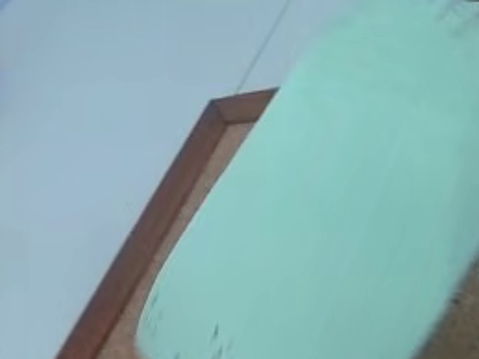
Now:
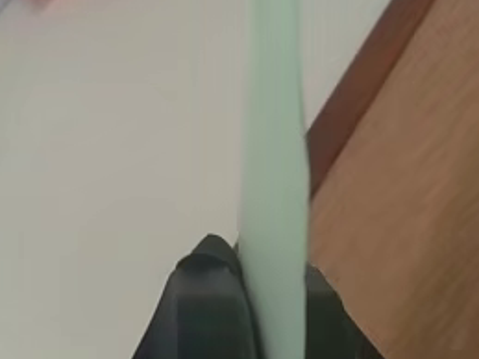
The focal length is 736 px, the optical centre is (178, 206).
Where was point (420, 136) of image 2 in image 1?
out of view
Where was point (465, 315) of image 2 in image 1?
out of view
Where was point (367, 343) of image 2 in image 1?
on the gripper
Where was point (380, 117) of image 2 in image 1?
out of view
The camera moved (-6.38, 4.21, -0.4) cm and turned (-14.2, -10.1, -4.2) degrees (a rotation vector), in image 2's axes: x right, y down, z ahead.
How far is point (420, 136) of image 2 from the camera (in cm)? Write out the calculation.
In image 1: out of view, so can't triangulate
Depth by eye: about 23.3 cm
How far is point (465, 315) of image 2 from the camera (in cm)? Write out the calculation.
In image 1: out of view, so can't triangulate
Depth by eye: about 18.7 cm
